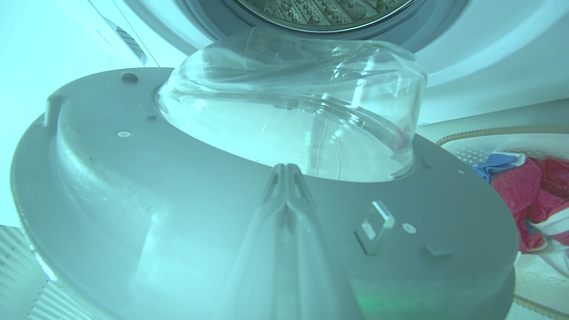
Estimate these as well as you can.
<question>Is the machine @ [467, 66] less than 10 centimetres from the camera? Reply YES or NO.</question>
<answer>NO.</answer>
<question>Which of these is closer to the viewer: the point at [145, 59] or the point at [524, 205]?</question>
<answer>The point at [524, 205].</answer>
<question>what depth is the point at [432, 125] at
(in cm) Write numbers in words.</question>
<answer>Sixty centimetres.</answer>
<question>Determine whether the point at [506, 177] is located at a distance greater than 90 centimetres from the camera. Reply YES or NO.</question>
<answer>NO.</answer>
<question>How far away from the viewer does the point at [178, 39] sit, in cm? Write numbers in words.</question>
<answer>Thirty-seven centimetres.</answer>
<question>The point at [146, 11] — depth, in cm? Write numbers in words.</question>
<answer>Thirty centimetres.</answer>
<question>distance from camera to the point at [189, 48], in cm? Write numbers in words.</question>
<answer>Thirty-nine centimetres.</answer>
